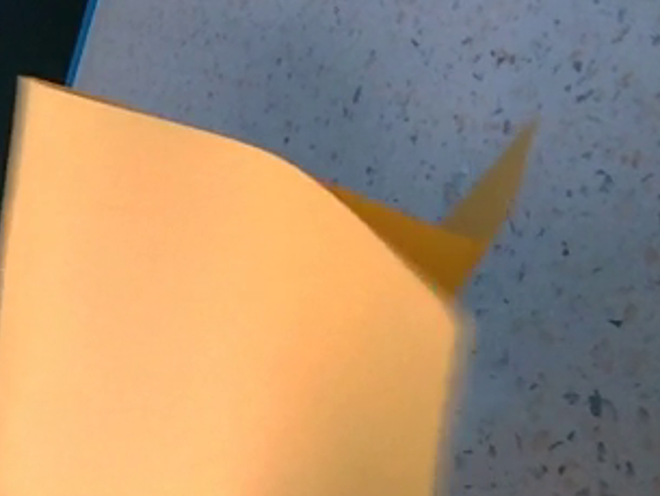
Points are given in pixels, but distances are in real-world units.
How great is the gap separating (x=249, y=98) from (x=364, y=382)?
27.4 centimetres

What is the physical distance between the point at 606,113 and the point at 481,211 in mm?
34

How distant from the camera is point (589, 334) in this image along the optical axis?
177mm

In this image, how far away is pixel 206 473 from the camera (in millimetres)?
96

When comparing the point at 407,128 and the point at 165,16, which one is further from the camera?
the point at 165,16

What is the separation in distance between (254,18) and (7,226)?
0.253 meters

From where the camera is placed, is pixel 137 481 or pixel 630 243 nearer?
pixel 137 481

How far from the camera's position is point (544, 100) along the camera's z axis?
0.206 metres

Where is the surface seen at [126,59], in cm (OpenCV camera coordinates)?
(-12.2, -11.3, 50.9)

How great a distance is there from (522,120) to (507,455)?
3.07 inches

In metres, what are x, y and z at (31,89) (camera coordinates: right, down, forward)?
(-0.042, -0.022, 0.116)

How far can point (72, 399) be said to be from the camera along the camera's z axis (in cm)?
11.3

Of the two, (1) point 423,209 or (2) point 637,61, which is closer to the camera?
(2) point 637,61

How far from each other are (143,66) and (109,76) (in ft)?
0.230

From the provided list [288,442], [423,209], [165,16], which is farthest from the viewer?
[165,16]

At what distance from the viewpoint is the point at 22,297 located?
0.120 m

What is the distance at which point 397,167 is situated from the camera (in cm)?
24.7

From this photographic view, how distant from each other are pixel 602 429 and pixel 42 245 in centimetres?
11.1

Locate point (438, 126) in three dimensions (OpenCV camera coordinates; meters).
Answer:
(0.028, -0.032, 0.236)

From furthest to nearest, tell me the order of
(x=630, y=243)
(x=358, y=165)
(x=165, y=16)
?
(x=165, y=16)
(x=358, y=165)
(x=630, y=243)

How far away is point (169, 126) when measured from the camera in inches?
3.91

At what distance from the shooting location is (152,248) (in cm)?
10.1

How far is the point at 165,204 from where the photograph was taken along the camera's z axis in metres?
0.099
